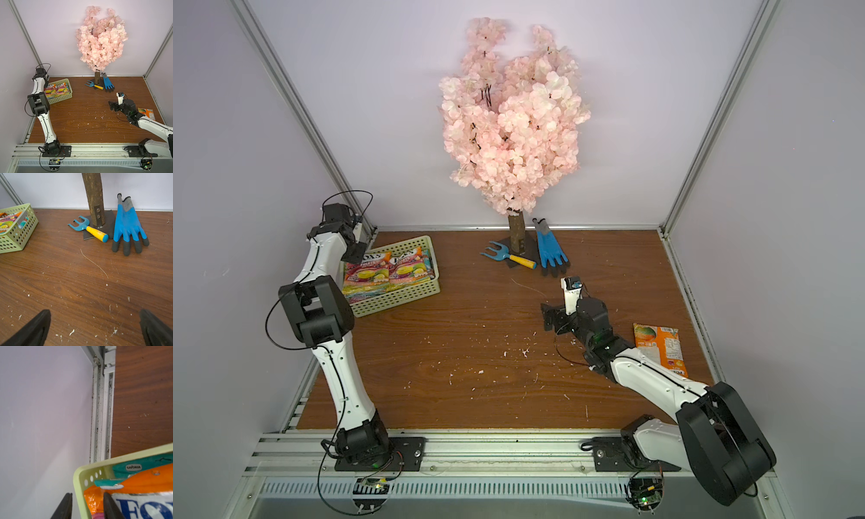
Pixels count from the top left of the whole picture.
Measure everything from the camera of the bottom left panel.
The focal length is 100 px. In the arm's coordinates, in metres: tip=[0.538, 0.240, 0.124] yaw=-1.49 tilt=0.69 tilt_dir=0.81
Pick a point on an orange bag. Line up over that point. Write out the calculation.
Orange bag: pixel (165, 477)
Spot straight below the gripper: (92, 486)
Error right in the image: about 0.065 m
Error up in the image: about 0.019 m
Image right, in the arm's axes = (cos(yaw), sin(yaw)) = (cos(-1.49), sin(-1.49)) = (0.081, -0.997)
Image up, in the arm's axes = (-sin(yaw), cos(yaw)) = (0.997, 0.081)
Move = error right * image right + error up * image up = 0.065 * (0.081, -0.997) + 0.019 * (0.997, 0.081) = (0.024, -0.063) m
New position = tip + move = (0.538, 0.240) + (0.024, -0.063) = (0.562, 0.177) m
Length of the move = sqrt(0.024^2 + (-0.063)^2) = 0.067 m
Lined up before moving (within 0.02 m)? 0.067 >= 0.02, so no
